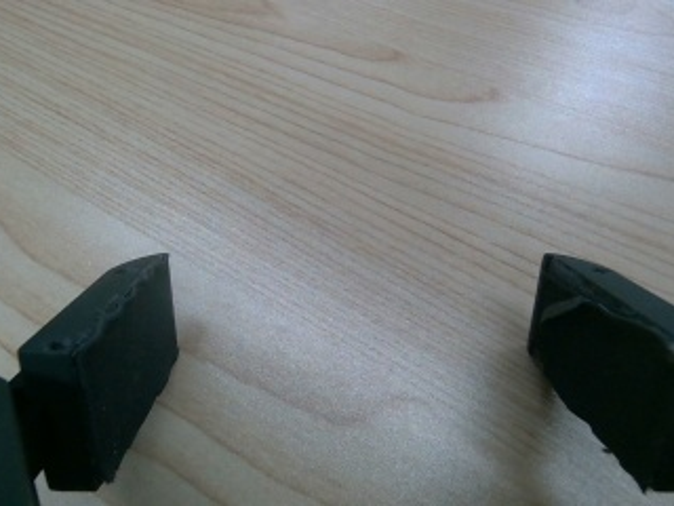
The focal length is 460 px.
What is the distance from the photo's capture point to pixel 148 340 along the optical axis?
0.258ft

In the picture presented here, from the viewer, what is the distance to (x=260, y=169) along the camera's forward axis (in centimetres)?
13.4

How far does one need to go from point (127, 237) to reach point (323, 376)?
0.07 meters

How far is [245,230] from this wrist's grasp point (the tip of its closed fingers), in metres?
0.03

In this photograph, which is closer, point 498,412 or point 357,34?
point 498,412

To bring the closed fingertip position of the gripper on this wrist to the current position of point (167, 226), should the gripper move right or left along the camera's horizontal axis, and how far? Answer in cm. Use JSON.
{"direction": "left", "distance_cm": 5.0}

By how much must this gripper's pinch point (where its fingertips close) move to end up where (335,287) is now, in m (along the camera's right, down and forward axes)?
(-0.004, 0.002, 0.004)

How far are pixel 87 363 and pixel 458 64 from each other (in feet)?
0.48

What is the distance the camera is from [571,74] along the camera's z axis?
15.5 centimetres

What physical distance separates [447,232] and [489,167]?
0.03 metres

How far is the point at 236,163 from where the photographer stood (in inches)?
5.30

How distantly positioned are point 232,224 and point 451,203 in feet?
0.20

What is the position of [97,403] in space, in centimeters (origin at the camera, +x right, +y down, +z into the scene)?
(-3.4, 2.1, 6.3)

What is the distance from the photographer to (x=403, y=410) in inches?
4.02

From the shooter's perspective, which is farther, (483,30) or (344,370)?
(483,30)

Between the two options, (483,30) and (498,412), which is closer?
(498,412)

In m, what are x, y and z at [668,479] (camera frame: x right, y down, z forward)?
(0.046, 0.031, 0.065)

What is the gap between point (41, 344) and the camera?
6.0cm

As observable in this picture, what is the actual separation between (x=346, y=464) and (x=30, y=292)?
0.09 m

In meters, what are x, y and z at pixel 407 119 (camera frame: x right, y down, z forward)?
(0.022, -0.042, 0.144)

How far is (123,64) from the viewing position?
154 millimetres

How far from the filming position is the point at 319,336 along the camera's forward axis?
110 mm

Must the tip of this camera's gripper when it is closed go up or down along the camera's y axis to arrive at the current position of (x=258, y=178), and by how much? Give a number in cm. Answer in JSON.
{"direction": "up", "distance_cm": 2.8}

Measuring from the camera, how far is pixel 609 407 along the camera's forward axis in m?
0.07

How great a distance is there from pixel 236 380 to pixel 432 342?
47 mm
